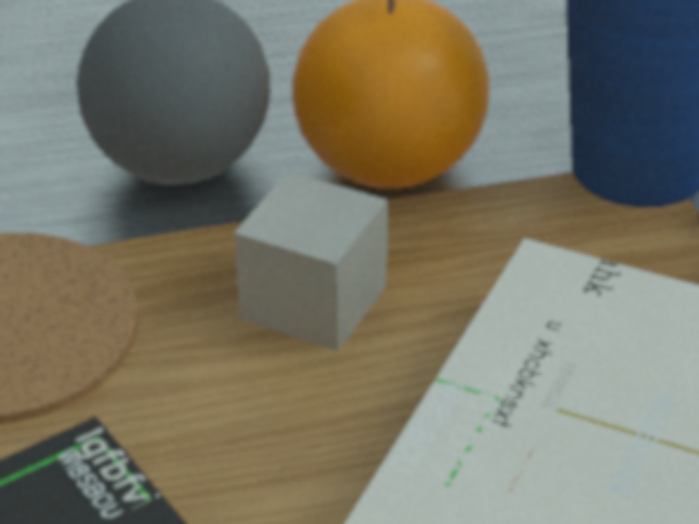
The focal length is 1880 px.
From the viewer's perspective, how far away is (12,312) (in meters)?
0.595

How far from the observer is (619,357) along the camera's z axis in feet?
1.787

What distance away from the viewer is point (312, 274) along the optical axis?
57.2 centimetres

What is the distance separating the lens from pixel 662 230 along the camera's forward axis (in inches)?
24.89

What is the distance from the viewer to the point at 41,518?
514 mm

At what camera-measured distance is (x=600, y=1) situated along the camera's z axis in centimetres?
59.2

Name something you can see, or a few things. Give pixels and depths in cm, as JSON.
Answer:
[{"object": "cup", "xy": [657, 10], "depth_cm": 58.4}, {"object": "ball", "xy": [173, 86], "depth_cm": 61.0}]

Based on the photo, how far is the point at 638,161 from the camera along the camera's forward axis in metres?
0.627

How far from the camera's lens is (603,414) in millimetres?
526
